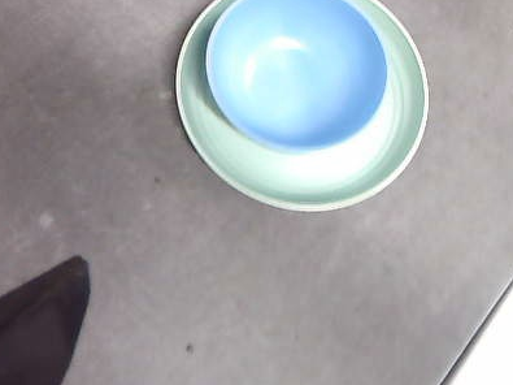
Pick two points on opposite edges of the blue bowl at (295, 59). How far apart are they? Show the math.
Actual span ≈ 13.8 cm
Edge pixels: (207, 67), (386, 67)
Apparent span = 386 − 207 = 179 px
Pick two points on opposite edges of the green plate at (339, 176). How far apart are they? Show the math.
Actual span ≈ 20.0 cm
Edge pixels: (177, 91), (426, 91)
Apparent span = 426 − 177 = 249 px
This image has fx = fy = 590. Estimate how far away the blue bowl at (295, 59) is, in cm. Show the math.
Distance = focal length × actual span / apparent span = 590 × 13.8 / 179 = 45.5 cm
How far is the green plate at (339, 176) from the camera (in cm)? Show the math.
Distance = focal length × actual span / apparent span = 590 × 20.0 / 249 = 47.4 cm
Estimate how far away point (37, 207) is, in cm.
42.5
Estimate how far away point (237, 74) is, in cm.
47.0
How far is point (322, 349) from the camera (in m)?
0.425
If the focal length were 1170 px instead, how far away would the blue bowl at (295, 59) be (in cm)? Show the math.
Distance = focal length × actual span / apparent span = 1170 × 13.8 / 179 = 90.2 cm
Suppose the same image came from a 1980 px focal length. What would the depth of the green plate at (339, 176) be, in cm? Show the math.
Distance = focal length × actual span / apparent span = 1980 × 20.0 / 249 = 159.0 cm
